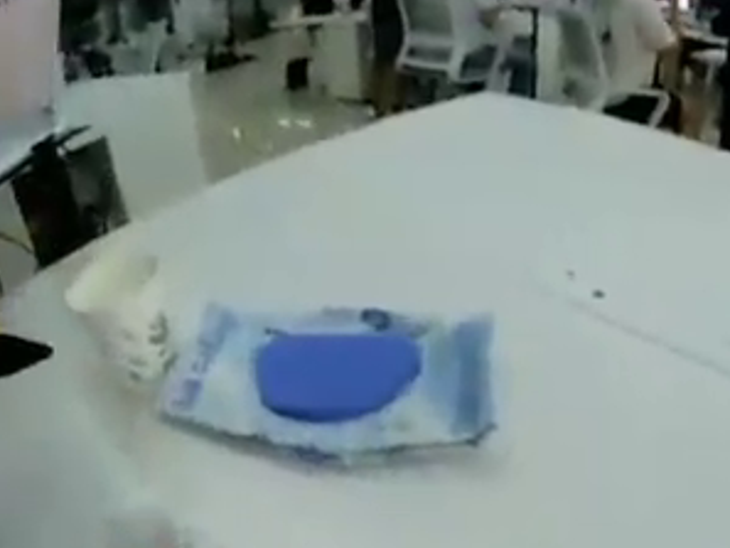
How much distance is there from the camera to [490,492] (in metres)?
0.250

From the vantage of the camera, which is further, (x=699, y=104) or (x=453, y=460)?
(x=699, y=104)

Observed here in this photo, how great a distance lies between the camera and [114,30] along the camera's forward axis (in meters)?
4.517

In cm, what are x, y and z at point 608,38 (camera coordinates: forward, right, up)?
(203.1, 106.3, 112.3)

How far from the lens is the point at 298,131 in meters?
3.721

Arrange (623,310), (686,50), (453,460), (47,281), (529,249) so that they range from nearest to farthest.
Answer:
1. (453,460)
2. (623,310)
3. (529,249)
4. (47,281)
5. (686,50)

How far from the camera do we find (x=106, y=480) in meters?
0.278

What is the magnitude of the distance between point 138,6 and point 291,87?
1946 millimetres

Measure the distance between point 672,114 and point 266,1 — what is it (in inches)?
179.64

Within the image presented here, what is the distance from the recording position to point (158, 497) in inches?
10.45

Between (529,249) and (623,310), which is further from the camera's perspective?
(529,249)

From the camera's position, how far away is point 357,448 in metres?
0.267

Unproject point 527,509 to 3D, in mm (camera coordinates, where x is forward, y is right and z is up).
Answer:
(237, 82, -120)

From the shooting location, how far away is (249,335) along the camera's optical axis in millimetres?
368

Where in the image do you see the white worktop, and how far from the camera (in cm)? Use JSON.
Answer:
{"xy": [655, 234], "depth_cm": 47.6}

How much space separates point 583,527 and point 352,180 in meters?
0.502

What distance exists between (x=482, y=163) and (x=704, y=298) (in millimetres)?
356

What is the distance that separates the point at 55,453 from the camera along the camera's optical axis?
0.983ft
